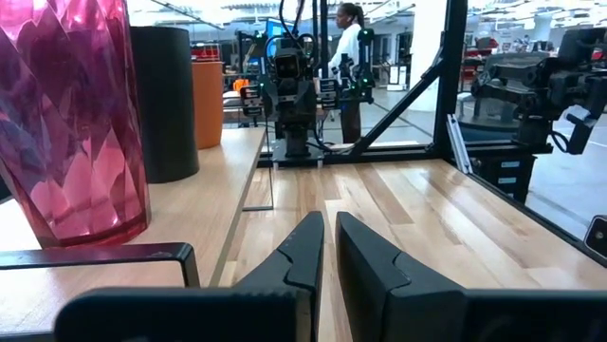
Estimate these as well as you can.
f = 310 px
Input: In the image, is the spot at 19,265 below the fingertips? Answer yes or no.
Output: yes
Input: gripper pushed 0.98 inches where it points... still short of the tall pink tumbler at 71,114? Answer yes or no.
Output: yes
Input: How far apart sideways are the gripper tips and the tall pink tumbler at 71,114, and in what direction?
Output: left by 128 millimetres
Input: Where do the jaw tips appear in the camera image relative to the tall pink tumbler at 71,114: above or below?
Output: below
